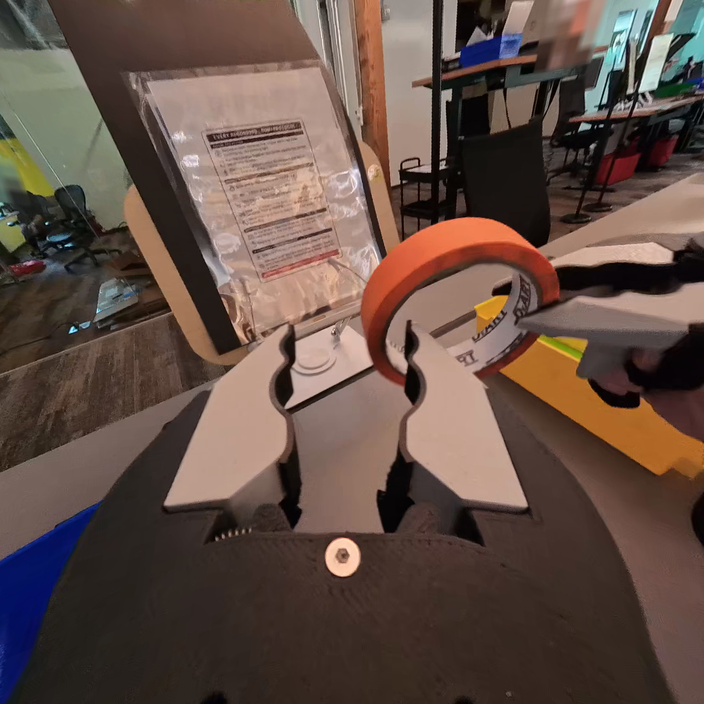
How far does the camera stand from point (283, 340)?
0.118 metres

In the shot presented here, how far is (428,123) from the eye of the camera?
4802 millimetres

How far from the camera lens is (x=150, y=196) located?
32.6 cm

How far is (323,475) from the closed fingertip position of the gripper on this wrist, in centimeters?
29.5

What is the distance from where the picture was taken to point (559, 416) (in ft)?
1.344

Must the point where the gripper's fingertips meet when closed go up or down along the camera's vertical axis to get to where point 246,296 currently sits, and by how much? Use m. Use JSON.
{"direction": "up", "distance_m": 0.059}

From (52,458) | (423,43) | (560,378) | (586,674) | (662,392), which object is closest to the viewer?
(586,674)

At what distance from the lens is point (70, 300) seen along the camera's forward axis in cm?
313.1

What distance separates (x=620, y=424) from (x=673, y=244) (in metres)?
0.249

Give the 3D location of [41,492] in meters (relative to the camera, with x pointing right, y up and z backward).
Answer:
(-0.441, -0.200, -0.420)

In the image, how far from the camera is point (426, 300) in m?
0.702

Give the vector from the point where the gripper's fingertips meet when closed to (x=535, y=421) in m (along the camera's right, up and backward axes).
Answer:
(0.256, -0.110, -0.257)

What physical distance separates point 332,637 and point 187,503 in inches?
1.53

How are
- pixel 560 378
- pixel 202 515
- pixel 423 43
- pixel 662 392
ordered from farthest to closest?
pixel 423 43 → pixel 560 378 → pixel 662 392 → pixel 202 515

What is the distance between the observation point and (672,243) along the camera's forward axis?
175mm

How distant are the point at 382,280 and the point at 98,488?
0.515 metres

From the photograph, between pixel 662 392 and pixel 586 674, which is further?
pixel 662 392

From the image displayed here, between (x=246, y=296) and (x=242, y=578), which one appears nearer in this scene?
(x=242, y=578)

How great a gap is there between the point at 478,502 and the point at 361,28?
329.6cm

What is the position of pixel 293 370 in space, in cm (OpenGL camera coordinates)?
(-11.0, -3.4, -55.7)

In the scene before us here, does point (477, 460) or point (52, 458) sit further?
point (52, 458)

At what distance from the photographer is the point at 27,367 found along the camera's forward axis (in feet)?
7.072

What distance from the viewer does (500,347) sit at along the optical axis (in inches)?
6.87

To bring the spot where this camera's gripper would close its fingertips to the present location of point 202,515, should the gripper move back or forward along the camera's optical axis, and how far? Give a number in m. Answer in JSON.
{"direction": "back", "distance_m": 0.092}

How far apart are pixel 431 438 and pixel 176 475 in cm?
6.2

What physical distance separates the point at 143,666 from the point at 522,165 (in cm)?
133.1

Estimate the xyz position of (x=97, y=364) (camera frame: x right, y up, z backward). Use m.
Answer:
(-1.767, -0.085, -2.052)
